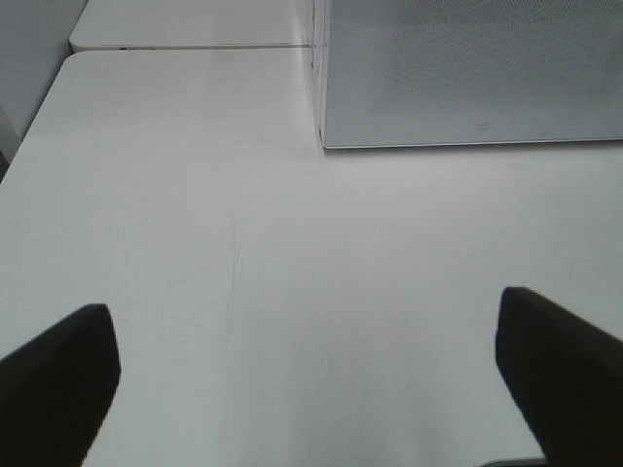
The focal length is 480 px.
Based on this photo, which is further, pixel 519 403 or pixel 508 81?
pixel 508 81

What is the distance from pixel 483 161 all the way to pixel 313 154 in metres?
0.19

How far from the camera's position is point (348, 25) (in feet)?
1.40

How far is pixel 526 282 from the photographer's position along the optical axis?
42.8cm

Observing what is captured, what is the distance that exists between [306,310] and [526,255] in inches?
8.33

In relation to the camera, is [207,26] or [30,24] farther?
[207,26]

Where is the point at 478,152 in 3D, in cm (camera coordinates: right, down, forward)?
(19.0, -6.8, 54.4)

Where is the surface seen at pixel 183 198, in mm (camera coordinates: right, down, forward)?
(-132, -14, 502)

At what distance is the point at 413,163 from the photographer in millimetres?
532

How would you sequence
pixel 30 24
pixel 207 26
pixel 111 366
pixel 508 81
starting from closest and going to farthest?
pixel 111 366, pixel 508 81, pixel 30 24, pixel 207 26

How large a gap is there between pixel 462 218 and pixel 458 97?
0.12 m

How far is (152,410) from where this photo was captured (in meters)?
0.36

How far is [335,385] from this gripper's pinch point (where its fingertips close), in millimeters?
267

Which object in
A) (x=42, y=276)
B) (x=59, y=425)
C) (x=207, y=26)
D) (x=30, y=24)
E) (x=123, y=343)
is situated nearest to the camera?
(x=59, y=425)

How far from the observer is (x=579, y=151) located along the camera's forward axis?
54.1cm

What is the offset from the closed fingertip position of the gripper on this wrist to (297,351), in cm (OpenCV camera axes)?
(-1.0, 8.0, 26.6)

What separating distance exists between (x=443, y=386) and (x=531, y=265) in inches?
5.90

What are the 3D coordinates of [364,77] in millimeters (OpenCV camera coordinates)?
(53, -130, 464)

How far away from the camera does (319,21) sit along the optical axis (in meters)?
0.46

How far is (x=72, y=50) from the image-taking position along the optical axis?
2.356 feet

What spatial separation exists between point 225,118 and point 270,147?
0.08 metres

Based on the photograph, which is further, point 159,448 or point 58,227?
point 58,227

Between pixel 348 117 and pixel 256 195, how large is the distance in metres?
0.13

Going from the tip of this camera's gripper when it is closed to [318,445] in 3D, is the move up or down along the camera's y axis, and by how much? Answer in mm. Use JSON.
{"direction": "down", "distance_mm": 131}

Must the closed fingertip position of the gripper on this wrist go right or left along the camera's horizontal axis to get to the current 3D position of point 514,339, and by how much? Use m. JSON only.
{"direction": "right", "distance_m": 0.048}

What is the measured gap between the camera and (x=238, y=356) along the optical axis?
384mm

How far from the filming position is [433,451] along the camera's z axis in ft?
1.10
